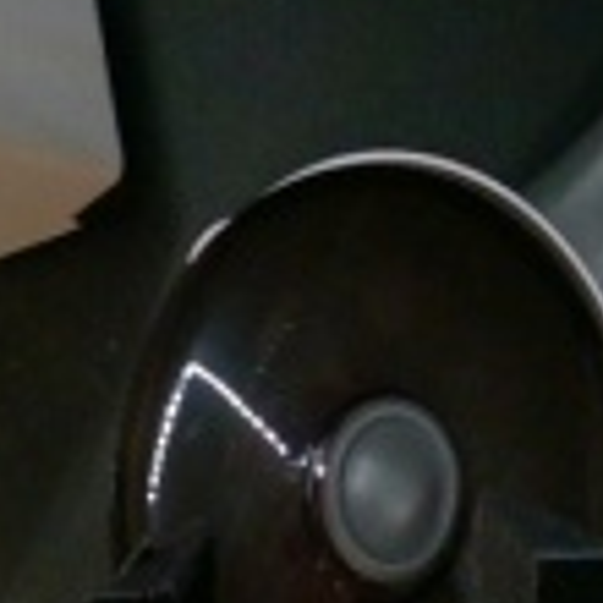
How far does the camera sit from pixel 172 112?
21.2 cm

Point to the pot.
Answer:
(380, 490)

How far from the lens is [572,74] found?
0.685 feet

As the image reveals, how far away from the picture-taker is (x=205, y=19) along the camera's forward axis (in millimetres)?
215

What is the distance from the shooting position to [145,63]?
214 mm

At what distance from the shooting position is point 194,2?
0.707 ft

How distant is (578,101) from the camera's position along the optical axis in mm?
208

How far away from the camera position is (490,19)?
0.211m

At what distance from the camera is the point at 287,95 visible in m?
0.210

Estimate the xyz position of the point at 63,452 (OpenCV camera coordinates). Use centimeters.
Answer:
(-5.6, 2.7, 20.2)

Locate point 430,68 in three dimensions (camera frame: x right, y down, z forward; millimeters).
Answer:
(30, -41, 209)
